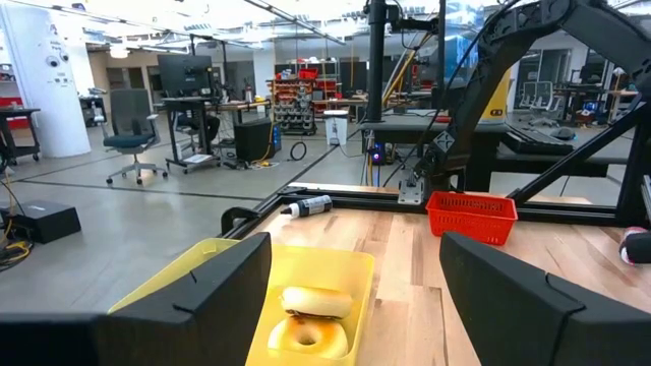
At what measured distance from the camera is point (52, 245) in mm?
2504

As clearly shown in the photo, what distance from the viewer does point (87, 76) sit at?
538.1 cm

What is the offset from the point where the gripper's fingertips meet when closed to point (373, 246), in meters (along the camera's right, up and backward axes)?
(0.071, -0.089, -0.481)

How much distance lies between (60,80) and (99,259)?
160.37 inches

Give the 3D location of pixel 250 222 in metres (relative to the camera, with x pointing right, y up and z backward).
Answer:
(-0.157, -0.072, -0.666)

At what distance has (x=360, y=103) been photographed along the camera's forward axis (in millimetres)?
5055

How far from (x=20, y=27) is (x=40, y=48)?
0.918 ft

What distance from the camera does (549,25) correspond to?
0.462 m

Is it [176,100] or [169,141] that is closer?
[176,100]

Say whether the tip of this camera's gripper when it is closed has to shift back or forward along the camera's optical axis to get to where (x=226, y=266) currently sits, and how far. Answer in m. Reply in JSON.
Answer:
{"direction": "back", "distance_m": 0.033}

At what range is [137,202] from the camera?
3.349 meters

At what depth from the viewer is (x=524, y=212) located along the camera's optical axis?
678 millimetres

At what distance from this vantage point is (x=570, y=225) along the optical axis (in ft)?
2.118

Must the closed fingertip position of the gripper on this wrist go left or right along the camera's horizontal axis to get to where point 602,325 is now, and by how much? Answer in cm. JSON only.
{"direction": "right", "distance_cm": 3.4}

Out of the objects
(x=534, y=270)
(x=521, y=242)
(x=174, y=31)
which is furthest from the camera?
(x=174, y=31)

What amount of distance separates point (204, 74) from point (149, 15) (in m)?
1.834

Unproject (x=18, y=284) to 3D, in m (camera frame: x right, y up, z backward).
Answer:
(-1.919, -0.607, -2.021)

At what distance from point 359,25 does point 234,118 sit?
2493mm

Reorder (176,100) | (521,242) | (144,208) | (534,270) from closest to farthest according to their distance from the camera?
(534,270) < (521,242) < (144,208) < (176,100)

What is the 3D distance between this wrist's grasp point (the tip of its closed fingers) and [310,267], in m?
0.369

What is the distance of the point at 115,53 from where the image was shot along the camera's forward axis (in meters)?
5.321

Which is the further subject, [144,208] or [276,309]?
[144,208]

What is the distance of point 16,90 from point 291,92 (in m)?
4.186

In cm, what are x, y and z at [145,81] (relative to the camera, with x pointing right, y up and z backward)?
(-311.2, 178.3, -556.7)

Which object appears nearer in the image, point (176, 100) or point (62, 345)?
point (62, 345)

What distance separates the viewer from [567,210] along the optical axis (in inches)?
26.81

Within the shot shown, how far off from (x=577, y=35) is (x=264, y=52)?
555.5 centimetres
